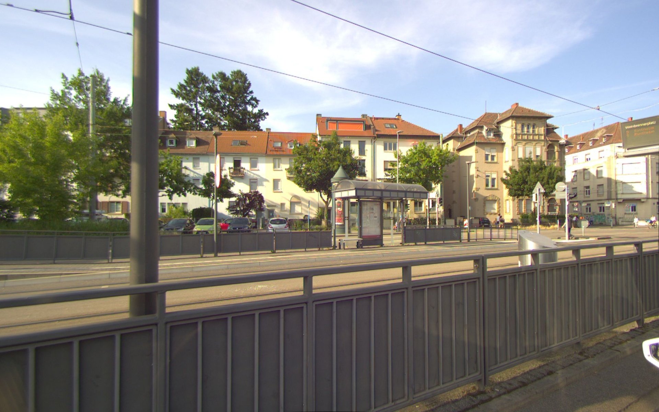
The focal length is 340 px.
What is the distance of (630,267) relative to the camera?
3.88 metres

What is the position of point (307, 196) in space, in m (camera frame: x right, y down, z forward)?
(-3.52, -1.68, 48.73)

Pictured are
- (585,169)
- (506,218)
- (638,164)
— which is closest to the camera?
(506,218)

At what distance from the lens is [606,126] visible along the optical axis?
67.0 metres

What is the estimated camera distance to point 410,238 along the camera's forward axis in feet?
59.2

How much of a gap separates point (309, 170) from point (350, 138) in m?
12.5

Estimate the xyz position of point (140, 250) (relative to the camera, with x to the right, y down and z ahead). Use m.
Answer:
(-6.58, 1.38, 11.60)

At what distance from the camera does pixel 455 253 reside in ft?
43.6

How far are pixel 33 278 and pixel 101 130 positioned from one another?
32.5 meters

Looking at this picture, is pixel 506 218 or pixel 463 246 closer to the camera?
pixel 463 246

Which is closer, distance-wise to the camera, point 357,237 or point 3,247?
point 3,247

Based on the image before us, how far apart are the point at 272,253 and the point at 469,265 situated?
684cm

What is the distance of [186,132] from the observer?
166 feet

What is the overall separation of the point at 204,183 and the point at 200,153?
398 inches

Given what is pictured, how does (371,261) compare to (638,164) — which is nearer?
(371,261)

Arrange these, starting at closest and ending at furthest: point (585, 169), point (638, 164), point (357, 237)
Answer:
point (357, 237) → point (638, 164) → point (585, 169)

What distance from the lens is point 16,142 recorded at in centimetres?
1915

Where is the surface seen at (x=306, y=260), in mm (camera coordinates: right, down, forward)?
(-865, 1691, 11496)

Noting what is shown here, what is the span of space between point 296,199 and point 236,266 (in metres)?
38.7

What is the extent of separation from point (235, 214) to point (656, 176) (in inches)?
2905

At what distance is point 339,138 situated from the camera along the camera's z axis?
4920cm

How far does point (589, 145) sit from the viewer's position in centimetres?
6657

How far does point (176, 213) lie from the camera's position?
4330cm
